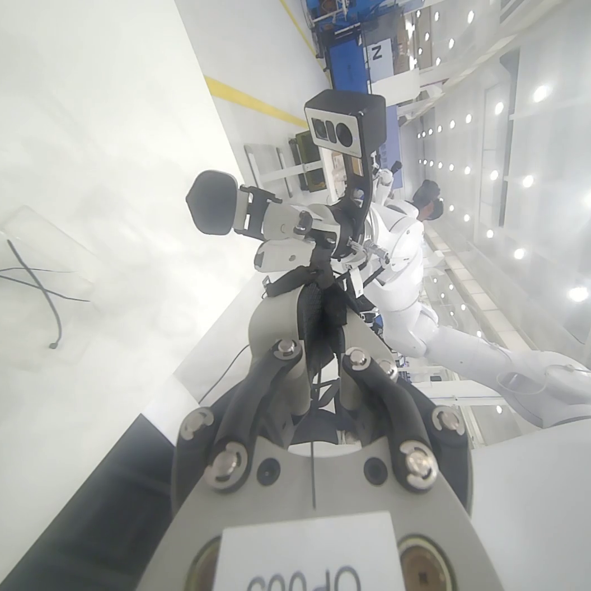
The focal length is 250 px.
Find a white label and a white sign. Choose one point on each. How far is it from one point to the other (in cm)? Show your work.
White label: pixel (351, 553), depth ≈ 4.6 cm
White sign: pixel (380, 66), depth ≈ 501.7 cm
Gap across the image ≈ 471.5 cm
Depth gap = 501.7 - 4.6 = 497.1 cm
Distance = √(gap across the image² + depth gap²) = √(471.5² + 497.1²) = 685.1 cm
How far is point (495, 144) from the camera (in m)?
5.128
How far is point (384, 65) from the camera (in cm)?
501.5
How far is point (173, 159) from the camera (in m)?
0.393
